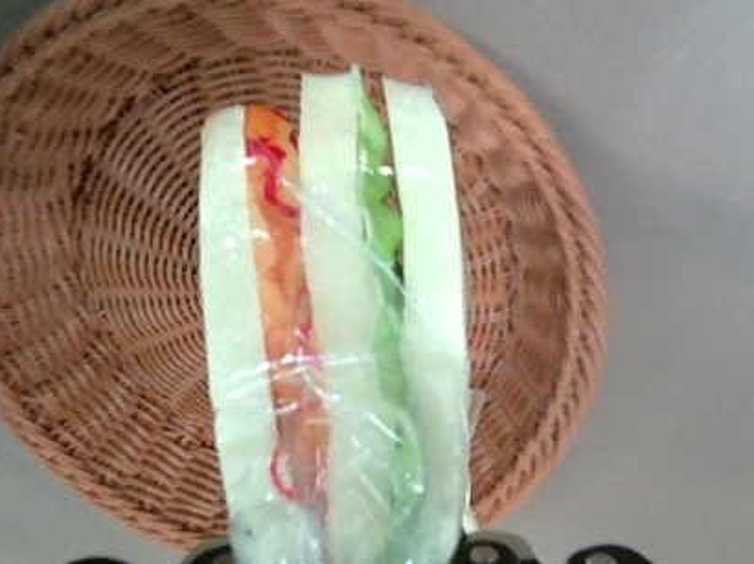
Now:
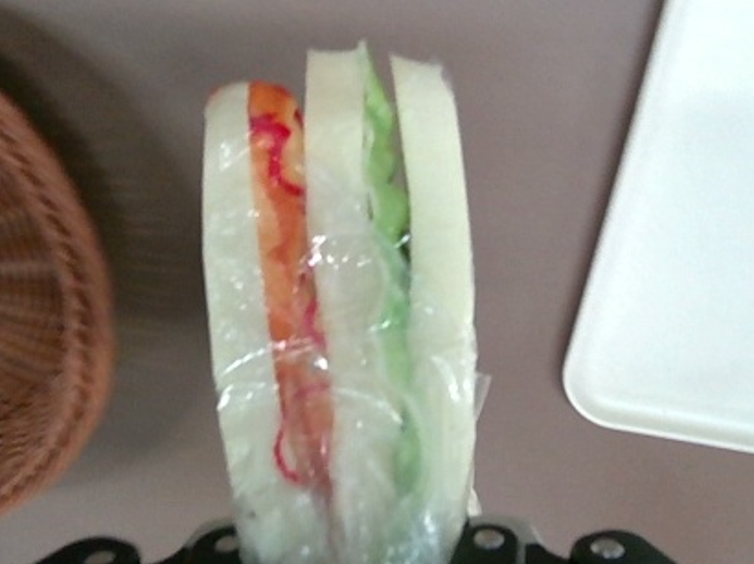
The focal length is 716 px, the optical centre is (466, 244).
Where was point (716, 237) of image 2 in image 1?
out of view
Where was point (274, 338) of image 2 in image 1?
moved
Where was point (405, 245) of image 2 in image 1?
moved
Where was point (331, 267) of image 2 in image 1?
moved
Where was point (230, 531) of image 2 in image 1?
on the gripper
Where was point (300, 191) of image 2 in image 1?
moved
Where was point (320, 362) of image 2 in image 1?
moved
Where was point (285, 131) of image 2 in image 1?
moved
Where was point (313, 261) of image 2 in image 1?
moved
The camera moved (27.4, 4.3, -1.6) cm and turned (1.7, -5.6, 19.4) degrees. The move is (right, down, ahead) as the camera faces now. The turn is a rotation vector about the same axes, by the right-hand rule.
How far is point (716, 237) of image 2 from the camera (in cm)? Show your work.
Match in image 1: out of view, so can't triangulate
Estimated depth: about 36.6 cm
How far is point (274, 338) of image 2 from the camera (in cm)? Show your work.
Match in image 1: it moved, so can't triangulate
Estimated depth: about 11.5 cm
